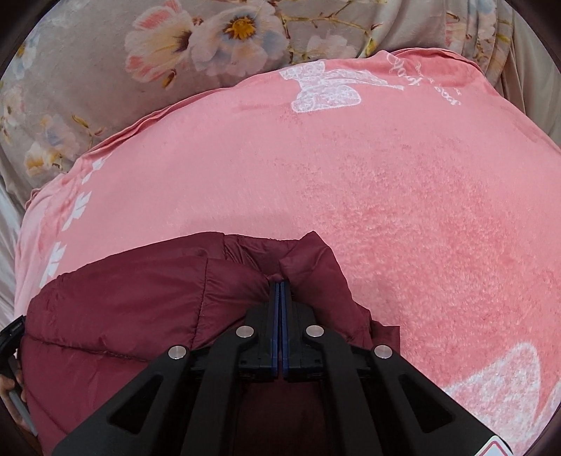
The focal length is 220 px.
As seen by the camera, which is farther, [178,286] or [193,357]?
[178,286]

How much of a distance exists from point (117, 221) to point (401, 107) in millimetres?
421

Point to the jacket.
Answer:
(122, 298)

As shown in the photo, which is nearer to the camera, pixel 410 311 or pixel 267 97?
pixel 410 311

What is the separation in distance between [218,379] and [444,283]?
0.401 feet

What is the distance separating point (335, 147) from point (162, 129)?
1.171ft

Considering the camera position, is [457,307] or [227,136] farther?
[227,136]

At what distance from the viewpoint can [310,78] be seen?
13.43 inches

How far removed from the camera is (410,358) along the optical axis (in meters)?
0.082

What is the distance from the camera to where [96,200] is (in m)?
0.313

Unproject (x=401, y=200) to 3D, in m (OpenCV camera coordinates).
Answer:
(0.087, -0.026, 0.141)

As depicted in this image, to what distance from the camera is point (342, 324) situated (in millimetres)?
91

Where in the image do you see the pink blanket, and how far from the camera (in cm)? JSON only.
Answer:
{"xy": [385, 193], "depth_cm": 14.8}

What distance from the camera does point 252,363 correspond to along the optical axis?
0.065 meters

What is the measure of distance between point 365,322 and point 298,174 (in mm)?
135

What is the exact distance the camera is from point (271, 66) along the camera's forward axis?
1.345ft

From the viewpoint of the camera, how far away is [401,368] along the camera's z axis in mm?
56

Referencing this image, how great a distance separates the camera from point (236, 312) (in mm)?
111

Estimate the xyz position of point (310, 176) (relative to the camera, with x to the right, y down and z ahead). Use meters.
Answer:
(0.024, -0.051, 0.180)
